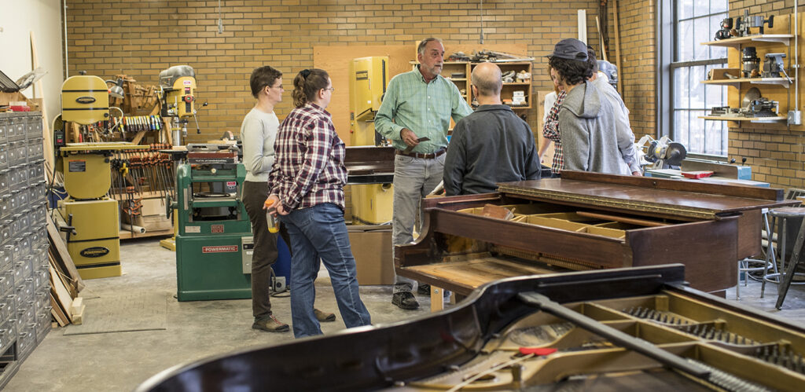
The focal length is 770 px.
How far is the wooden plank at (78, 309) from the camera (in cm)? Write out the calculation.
Edge pixels: (79, 297), (75, 324)
True size ≈ 19.8 cm
Size in pixels = √((79 − 75)² + (324 − 297)²) = 27 px
Depth = focal length × true size ÷ size in pixels = 770 × 19.8 ÷ 27 = 564.7 cm
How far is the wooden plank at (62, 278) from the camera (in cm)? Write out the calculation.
Edge pixels: (48, 260), (78, 296)
True size ≈ 34.9 cm
Size in pixels = √((78 − 48)² + (296 − 260)²) = 47 px
Depth = focal length × true size ÷ size in pixels = 770 × 34.9 ÷ 47 = 571.8 cm
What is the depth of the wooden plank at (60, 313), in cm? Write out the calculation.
Edge pixels: (50, 296), (65, 326)
True size ≈ 23.0 cm
Size in pixels = √((65 − 50)² + (326 − 296)²) = 34 px
Depth = focal length × true size ÷ size in pixels = 770 × 23.0 ÷ 34 = 520.9 cm
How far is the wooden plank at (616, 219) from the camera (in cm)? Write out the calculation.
Edge pixels: (575, 212), (667, 225)
True size ≈ 35.5 cm
Size in pixels = √((667 − 575)² + (225 − 212)²) = 93 px
Depth = focal length × true size ÷ size in pixels = 770 × 35.5 ÷ 93 = 293.9 cm
